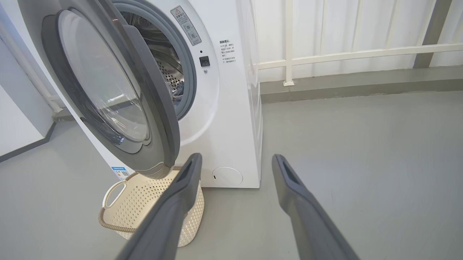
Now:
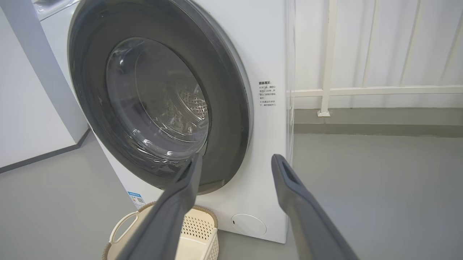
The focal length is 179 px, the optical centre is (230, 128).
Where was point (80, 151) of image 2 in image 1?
[50, 144]
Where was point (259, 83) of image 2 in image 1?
[220, 42]
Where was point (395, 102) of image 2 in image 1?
[350, 67]
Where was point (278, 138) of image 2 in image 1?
[242, 91]
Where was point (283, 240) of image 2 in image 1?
[258, 186]
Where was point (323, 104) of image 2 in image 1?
[287, 73]
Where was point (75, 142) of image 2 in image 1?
[43, 136]
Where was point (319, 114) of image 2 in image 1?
[284, 84]
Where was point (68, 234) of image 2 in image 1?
[57, 217]
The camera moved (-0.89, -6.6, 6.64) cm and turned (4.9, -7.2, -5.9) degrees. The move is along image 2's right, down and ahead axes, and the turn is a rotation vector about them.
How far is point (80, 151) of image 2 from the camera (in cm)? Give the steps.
In image 1: (50, 144)
Lens distortion: too large to triangulate
Estimated depth ≈ 130.3 cm
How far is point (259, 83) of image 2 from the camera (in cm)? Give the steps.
In image 1: (220, 42)
Lens distortion: small
Without the rotation = (220, 42) rotated by (-4.9, 7.2, 5.9) degrees = (250, 60)
Shift in y = 60 − 83 = -23 px
Pixels from centre = 60 − 128 = -68 px
Depth = (focal length × move down − pixels from centre × move ahead) / shift = (179 × (-6.6) − (-68) × 6.64) / (-23) = (-1181.4 − (-451.52)) / (-23) = -729.88 / (-23) = 31.7 cm
